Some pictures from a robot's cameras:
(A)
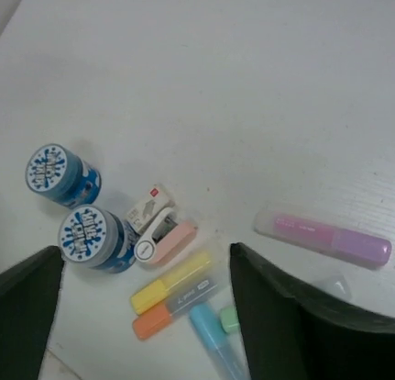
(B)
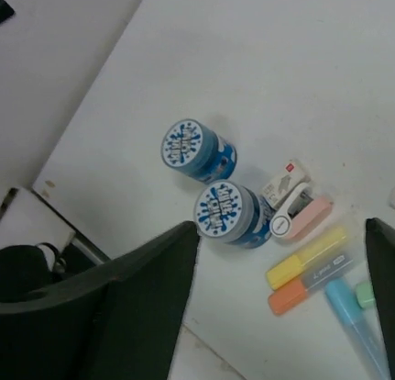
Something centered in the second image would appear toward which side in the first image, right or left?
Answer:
left
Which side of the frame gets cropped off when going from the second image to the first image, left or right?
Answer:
left
